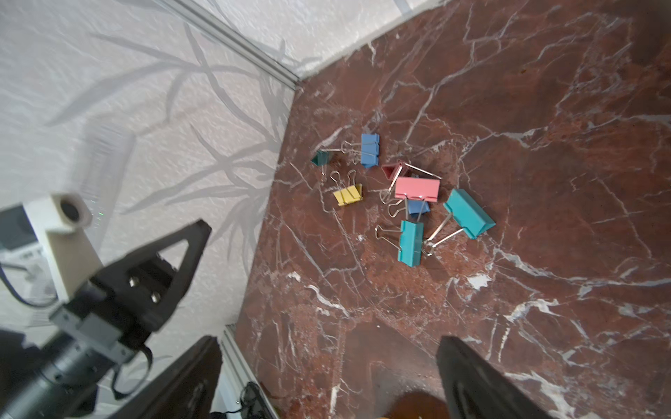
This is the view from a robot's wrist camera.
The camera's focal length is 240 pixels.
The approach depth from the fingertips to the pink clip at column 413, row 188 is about 22 centimetres.
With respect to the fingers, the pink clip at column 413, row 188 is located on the right.
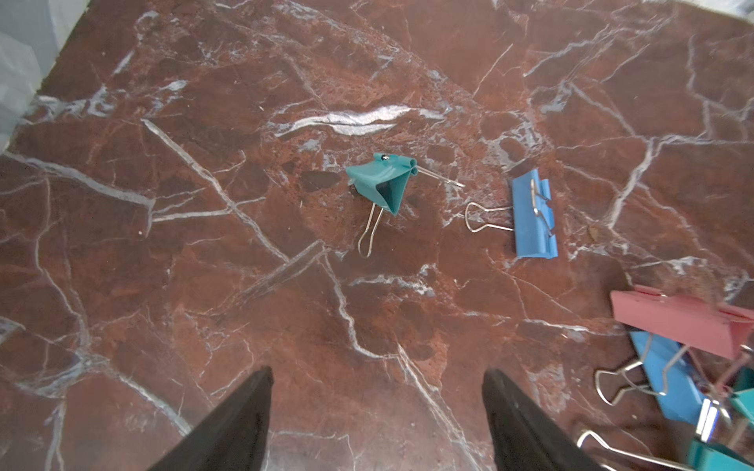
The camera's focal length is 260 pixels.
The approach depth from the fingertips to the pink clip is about 5 centimetres.
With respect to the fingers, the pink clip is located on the right.
